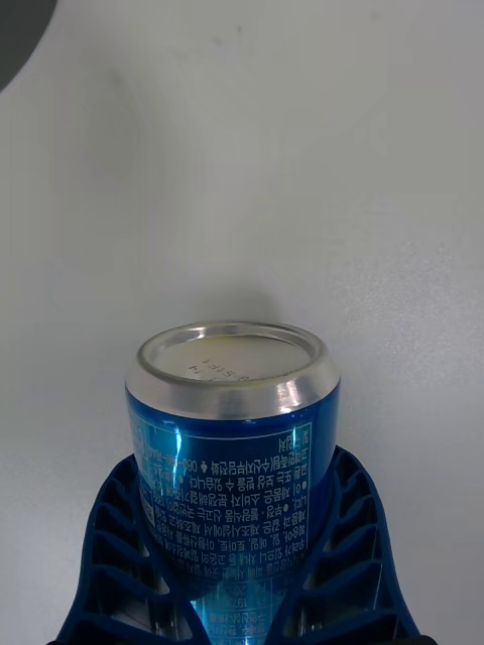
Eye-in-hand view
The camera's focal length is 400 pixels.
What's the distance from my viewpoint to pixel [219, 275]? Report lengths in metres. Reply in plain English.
Pixel [219, 275] lies at roughly 0.147 m from the camera.

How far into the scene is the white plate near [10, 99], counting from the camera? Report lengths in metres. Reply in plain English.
The camera can't see the white plate from here.

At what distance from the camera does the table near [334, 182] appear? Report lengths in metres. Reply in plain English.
Seen from the camera, the table near [334, 182] lies at a depth of 0.140 m.

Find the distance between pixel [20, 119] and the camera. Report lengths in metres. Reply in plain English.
From where the picture was taken, pixel [20, 119] is about 0.145 m away.

